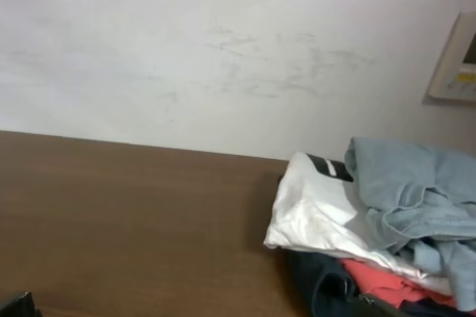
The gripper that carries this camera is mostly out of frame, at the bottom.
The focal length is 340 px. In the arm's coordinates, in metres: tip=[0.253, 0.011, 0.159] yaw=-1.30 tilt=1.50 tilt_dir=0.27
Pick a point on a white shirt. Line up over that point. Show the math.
White shirt: at (320, 218)
Spot straight below the gripper: below the picture
Gap right in the picture ≈ 0.132 m
Gap up in the picture ≈ 0.208 m
Picture right, in the arm's axes = (cos(yaw), sin(yaw)) = (cos(-1.30), sin(-1.30)) = (0.267, -0.964)
Picture up, in the arm's axes = (-sin(yaw), cos(yaw)) = (0.964, 0.267)
Move = gap right × picture right + gap up × picture up = 0.132 × (0.267, -0.964) + 0.208 × (0.964, 0.267) = (0.236, -0.072) m
Target = tip + move = (0.253, 0.011) + (0.236, -0.072) = (0.489, -0.061) m
Length of the move = √(0.236² + (-0.072)²) = 0.247 m
Already lined up (within 0.02 m)? 0.247 ≥ 0.02, so no
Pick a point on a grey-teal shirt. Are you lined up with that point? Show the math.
Grey-teal shirt: at (429, 208)
Spot straight below the gripper: below the picture
Gap right in the picture ≈ 0.213 m
Gap up in the picture ≈ 0.183 m
Picture right, in the arm's axes = (cos(yaw), sin(yaw)) = (cos(-1.30), sin(-1.30)) = (0.267, -0.964)
Picture up, in the arm's axes = (-sin(yaw), cos(yaw)) = (0.964, 0.267)
Move = gap right × picture right + gap up × picture up = 0.213 × (0.267, -0.964) + 0.183 × (0.964, 0.267) = (0.233, -0.156) m
Target = tip + move = (0.253, 0.011) + (0.233, -0.156) = (0.486, -0.145) m
Length of the move = √(0.233² + (-0.156)²) = 0.280 m
Lined up (within 0.02 m)? 0.280 ≥ 0.02, so no
